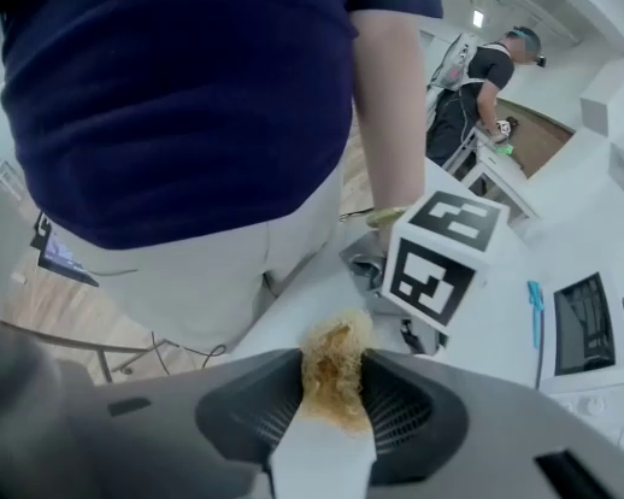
i need the depth for pixel <361, 268>
Give it in cm. A rough figure will do. Just the number.
20
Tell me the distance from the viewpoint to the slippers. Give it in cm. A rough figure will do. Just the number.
not in view
In the actual world, pixel <466, 200> is how far from pixel <304, 307>? Give it in cm. A rough figure will do. Just the number.
22
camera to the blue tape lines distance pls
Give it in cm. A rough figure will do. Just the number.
not in this picture
Give the pixel coordinates of a scrubber.
<333, 373>
